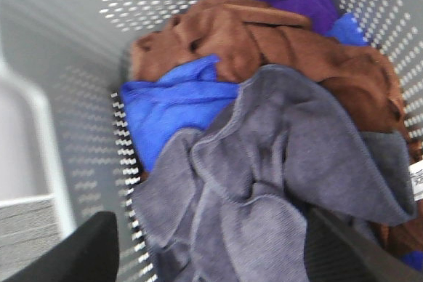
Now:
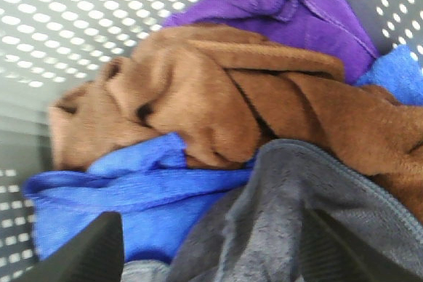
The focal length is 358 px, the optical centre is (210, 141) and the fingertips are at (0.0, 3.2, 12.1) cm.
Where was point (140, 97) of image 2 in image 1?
[193, 35]
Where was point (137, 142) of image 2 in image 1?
[189, 61]
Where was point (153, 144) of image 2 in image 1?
[199, 62]
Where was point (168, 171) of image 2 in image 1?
[205, 82]
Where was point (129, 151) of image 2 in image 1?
[185, 66]
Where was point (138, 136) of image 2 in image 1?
[190, 58]
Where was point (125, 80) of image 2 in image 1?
[184, 25]
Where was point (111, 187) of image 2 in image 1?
[173, 87]
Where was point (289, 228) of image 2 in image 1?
[272, 118]
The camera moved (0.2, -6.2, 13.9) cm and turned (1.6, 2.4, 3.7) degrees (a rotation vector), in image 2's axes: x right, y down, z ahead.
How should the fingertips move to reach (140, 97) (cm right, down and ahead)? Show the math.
In image 1: (193, 35)
Lens distortion: small
With the camera's turn undone = (193, 35) rotated by (-1.6, -2.4, -3.7) degrees = (172, 47)
Shift in y = 47 - 97 = -50 px
Pixels from centre = 47 - 141 = -94 px
Depth = (focal length · move down - pixels from centre · move ahead) / shift = (358 · (-6.2) - (-94) · 13.9) / (-50) = (-2219.6 - (-1306.6)) / (-50) = -913 / (-50) = 18.3 cm
Right of the camera = (x - centre x) · depth / focal length = (140 - 210) · 18.3 / 358 = -3.6 cm
Down from the camera = (y - centre y) · depth / focal length = (97 - 141) · 18.3 / 358 = -2.2 cm
Offset = (right, down, depth) - fingertips = (-3.6, -2.2, 18.3) - (0.0, 3.2, 12.1) = (-3.6, -5.4, 6.2) cm
Between the fingers? no
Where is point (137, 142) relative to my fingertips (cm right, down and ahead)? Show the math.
In image 1: (189, 61)
Lens distortion: small
With the camera's turn undone = (189, 61) rotated by (-1.6, -2.4, -3.7) degrees = (169, 73)
Shift in y = 73 - 142 = -69 px
Pixels from centre = 73 - 141 = -68 px
Depth = (focal length · move down - pixels from centre · move ahead) / shift = (358 · (-6.2) - (-68) · 13.9) / (-69) = (-2219.6 - (-945.2)) / (-69) = -1274.4 / (-69) = 18.5 cm
Right of the camera = (x - centre x) · depth / focal length = (137 - 210) · 18.5 / 358 = -3.8 cm
Down from the camera = (y - centre y) · depth / focal length = (142 - 141) · 18.5 / 358 = 0.1 cm
Offset = (right, down, depth) - fingertips = (-3.8, 0.1, 18.5) - (0.0, 3.2, 12.1) = (-3.8, -3.1, 6.4) cm
Between the fingers? no
